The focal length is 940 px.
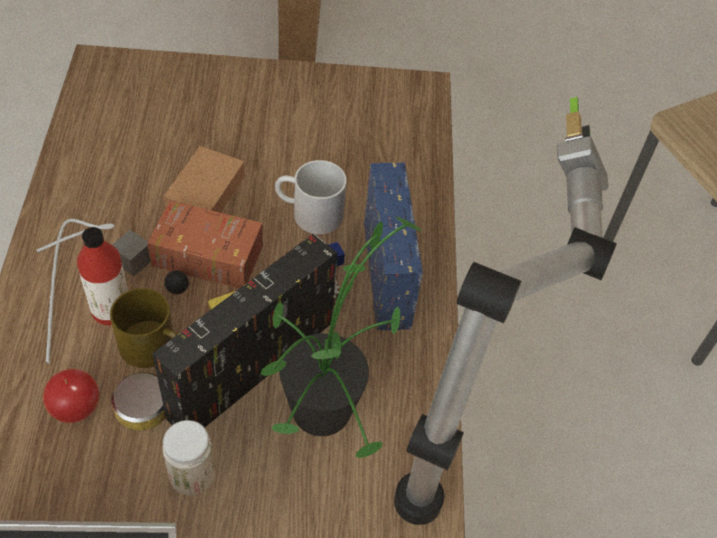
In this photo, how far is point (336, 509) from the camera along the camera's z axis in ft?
4.427

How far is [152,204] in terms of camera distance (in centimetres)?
166.7

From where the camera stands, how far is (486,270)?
105.5 cm

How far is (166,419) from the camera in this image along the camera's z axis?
1.412 m

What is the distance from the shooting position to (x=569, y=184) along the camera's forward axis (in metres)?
1.277

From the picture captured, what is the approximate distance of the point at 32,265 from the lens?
157.2cm

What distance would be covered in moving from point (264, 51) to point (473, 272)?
1946 millimetres

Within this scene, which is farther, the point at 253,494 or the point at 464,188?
the point at 464,188

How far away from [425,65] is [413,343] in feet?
4.957

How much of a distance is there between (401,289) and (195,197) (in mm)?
424

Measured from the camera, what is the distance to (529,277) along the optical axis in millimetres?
1093

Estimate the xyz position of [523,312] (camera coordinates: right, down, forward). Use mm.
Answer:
(409, 107, 2316)

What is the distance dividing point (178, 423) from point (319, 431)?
22.0cm

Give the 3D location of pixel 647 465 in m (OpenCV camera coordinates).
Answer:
(0.645, 0.438, 2.088)

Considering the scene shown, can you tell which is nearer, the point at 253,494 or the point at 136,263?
the point at 253,494

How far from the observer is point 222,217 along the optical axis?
1577 millimetres

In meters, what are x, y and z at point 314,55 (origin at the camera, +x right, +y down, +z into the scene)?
(-0.131, -0.633, 2.778)

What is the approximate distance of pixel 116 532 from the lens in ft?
3.658

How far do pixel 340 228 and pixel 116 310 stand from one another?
1.408 feet

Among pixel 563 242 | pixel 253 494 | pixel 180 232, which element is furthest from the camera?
pixel 563 242

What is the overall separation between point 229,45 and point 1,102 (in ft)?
2.225

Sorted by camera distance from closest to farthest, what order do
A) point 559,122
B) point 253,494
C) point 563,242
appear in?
point 253,494 → point 563,242 → point 559,122
